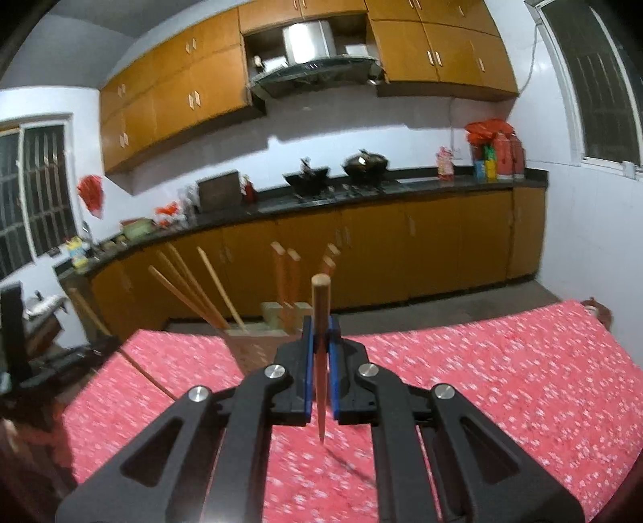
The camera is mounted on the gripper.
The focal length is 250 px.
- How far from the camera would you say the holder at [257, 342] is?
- It's about 12.1 inches away.
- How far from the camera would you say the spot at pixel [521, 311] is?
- It's about 47.0 inches away.
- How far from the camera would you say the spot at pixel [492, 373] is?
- It's about 11.9 inches away.
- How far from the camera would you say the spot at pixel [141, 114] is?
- It's about 53.3 inches away.
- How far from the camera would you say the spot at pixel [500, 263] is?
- It's about 54.9 inches away.
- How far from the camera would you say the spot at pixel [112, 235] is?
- It's about 67.8 inches away.
